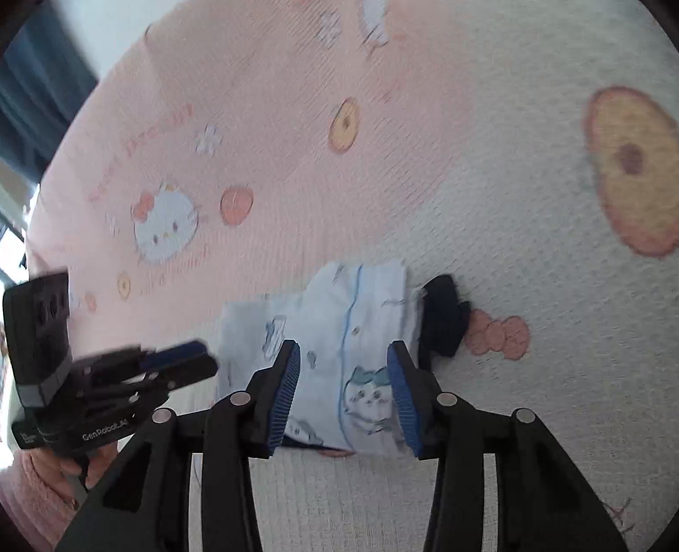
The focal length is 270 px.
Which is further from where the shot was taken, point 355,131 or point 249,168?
point 249,168

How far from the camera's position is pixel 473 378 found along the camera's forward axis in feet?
0.518

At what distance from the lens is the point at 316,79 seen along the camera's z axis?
288 millimetres

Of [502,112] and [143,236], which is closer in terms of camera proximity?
[502,112]

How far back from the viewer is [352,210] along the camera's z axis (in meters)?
0.296

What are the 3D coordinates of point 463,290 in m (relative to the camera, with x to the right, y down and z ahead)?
(0.089, 0.010, 0.181)

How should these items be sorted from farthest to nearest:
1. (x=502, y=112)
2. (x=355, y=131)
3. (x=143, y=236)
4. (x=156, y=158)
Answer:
(x=143, y=236)
(x=156, y=158)
(x=355, y=131)
(x=502, y=112)

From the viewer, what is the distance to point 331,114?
30.6 cm

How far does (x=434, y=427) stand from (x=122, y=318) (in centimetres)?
57.0

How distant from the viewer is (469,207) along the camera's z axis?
0.631ft

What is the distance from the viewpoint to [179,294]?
360 millimetres

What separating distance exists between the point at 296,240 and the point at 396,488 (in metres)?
0.272

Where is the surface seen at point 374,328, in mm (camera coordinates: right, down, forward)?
(21, 31, 159)

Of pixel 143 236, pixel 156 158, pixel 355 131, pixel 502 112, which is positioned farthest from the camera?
pixel 143 236

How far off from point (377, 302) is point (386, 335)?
0.075ft

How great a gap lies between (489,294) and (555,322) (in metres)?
0.052

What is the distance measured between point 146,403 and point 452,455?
15.5cm

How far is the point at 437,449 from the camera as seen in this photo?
2.43 inches

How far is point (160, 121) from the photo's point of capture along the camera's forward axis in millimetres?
324

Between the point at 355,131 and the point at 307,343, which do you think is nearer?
the point at 307,343

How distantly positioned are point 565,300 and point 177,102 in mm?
530

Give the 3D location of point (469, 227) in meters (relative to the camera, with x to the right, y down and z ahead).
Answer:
(0.100, -0.037, 0.190)

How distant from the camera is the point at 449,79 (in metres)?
0.195
